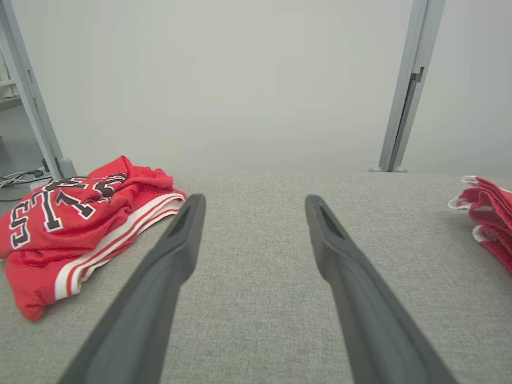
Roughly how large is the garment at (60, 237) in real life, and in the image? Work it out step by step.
Actual size ≈ 20.9 cm
Edges: (8, 280), (148, 167)
Apparent size = √((148 - 8)² + (280 - 167)²) = 180 px
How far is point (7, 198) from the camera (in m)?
1.035
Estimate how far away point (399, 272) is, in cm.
23.5
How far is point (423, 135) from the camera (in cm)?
67.2
